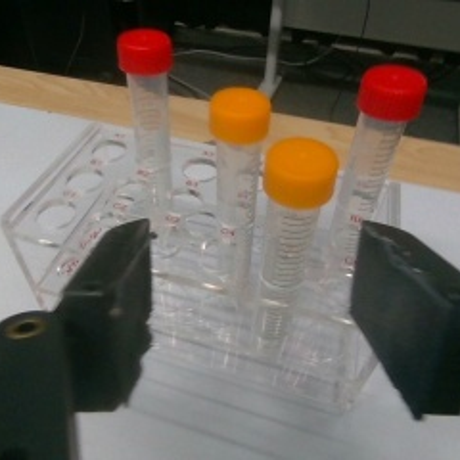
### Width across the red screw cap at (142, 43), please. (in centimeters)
2.1 centimeters.

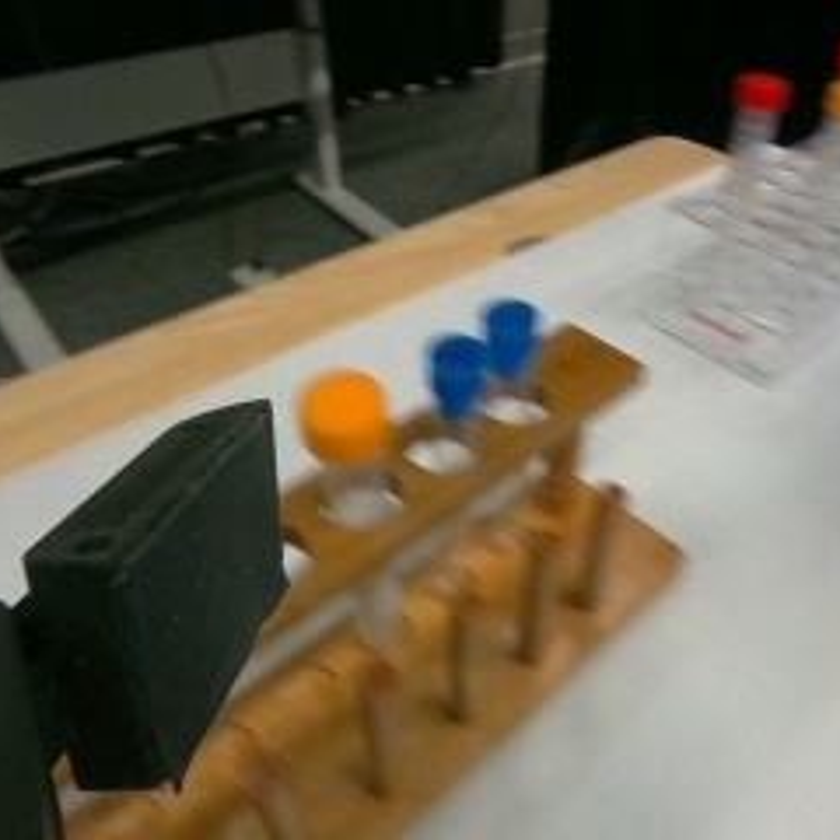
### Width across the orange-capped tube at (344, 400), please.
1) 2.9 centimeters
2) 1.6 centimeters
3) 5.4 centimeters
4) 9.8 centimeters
2)

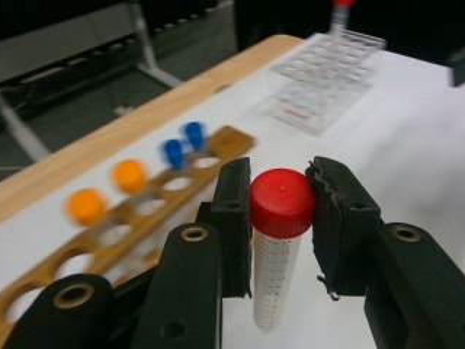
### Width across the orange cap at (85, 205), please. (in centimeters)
2.2 centimeters.

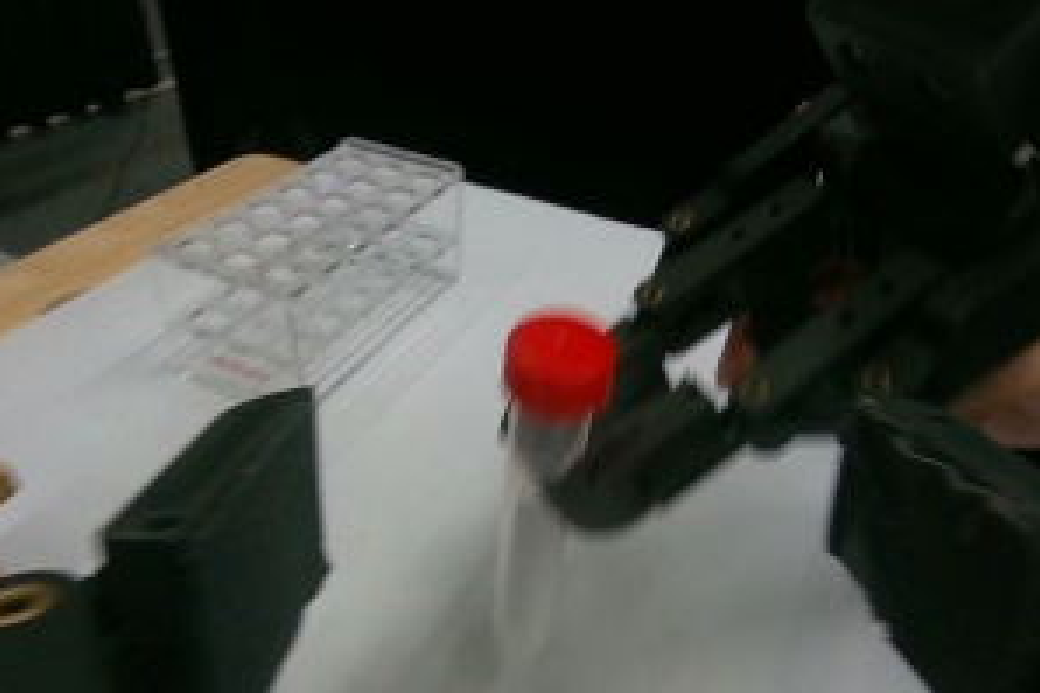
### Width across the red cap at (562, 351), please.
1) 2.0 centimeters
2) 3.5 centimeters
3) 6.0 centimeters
1)

